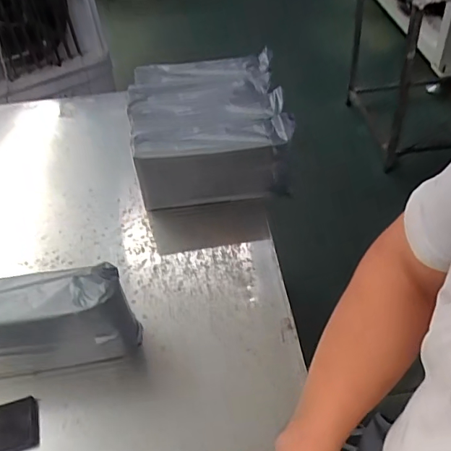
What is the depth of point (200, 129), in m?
0.977
